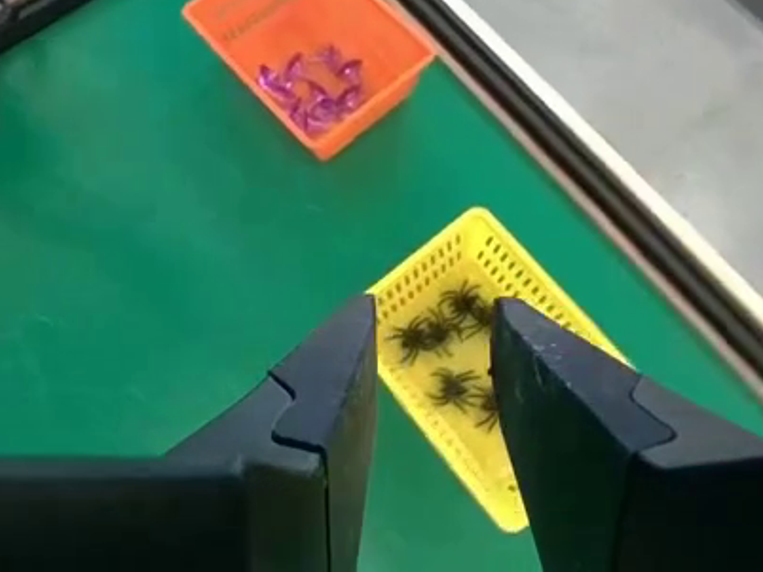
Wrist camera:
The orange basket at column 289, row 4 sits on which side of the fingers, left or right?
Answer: It's left for the orange basket at column 289, row 4.
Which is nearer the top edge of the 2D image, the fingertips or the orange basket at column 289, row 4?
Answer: The orange basket at column 289, row 4 is closer to the top edge than the fingertips.
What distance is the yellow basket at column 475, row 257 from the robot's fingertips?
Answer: Estimated at 318 mm.
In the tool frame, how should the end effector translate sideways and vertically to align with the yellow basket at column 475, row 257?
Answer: It's 46 mm right and 112 mm down in the gripper's frame.
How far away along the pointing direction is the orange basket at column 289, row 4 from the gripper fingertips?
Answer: 437 mm forward.
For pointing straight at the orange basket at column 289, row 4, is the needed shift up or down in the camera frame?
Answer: Up, in its own frame.
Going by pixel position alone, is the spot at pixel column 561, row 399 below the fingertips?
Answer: Yes.
